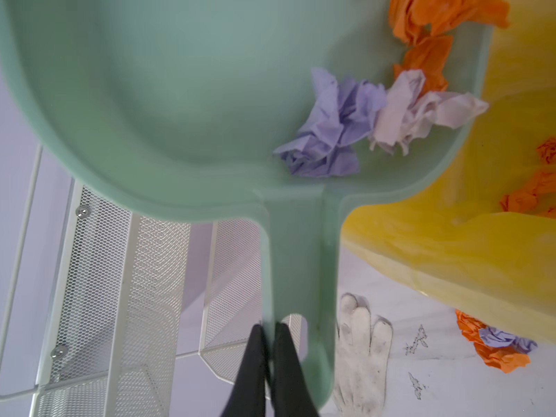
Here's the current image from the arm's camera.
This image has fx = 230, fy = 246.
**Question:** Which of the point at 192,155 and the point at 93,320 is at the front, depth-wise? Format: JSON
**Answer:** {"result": "point at 192,155"}

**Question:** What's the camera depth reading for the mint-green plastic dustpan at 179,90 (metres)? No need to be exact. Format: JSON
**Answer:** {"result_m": 0.07}

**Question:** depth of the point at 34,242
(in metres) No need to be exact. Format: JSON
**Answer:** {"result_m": 0.26}

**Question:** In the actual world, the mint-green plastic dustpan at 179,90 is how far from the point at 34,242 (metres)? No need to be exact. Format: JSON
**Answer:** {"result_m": 0.32}

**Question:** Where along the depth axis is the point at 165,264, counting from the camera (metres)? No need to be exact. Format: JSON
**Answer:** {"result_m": 0.21}

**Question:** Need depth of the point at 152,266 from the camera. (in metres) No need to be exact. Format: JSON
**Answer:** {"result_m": 0.20}

